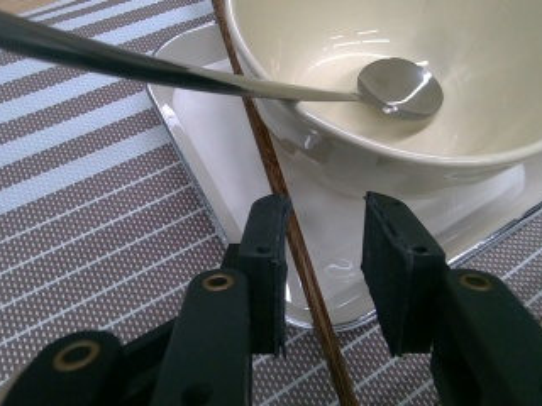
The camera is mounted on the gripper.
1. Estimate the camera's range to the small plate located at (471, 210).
Estimated at 15.6 cm.
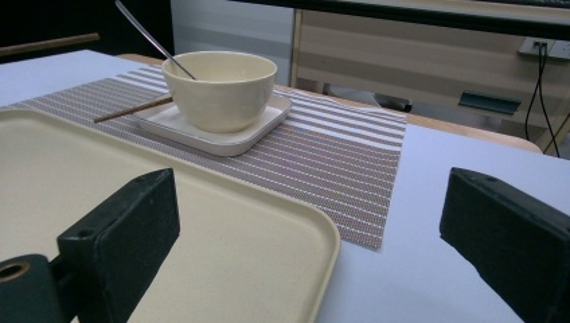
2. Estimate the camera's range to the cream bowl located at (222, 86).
Estimated at 26.6 cm.
